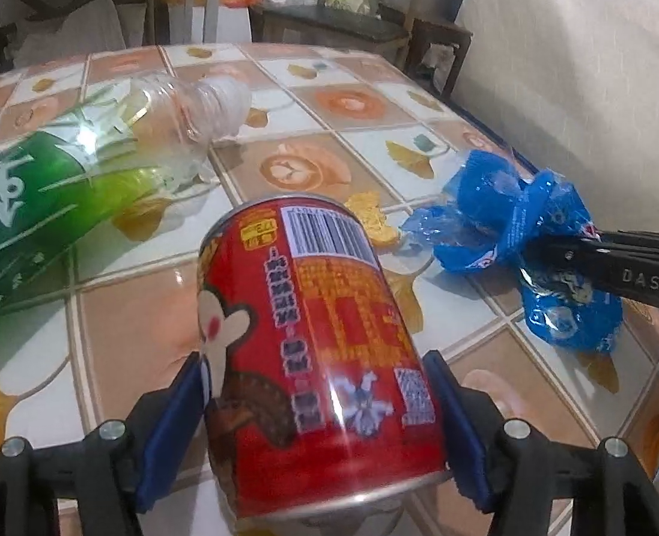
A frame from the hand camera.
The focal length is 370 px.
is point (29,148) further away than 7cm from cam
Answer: yep
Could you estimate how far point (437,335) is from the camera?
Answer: The depth is 16.5cm.
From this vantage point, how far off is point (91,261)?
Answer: Looks like 15.4cm.
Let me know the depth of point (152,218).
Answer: Estimated at 18.1cm.
